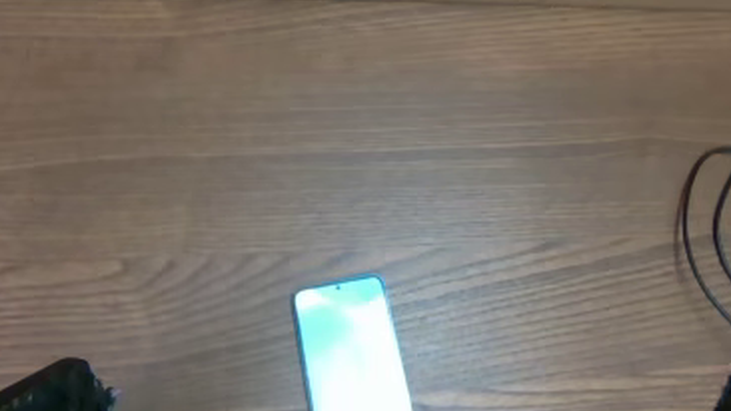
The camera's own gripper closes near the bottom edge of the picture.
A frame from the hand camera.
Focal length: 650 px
Exercise: find the lateral displacement from the fingertips to the phone. Tell me briefly.
Roughly 5.3 centimeters left.
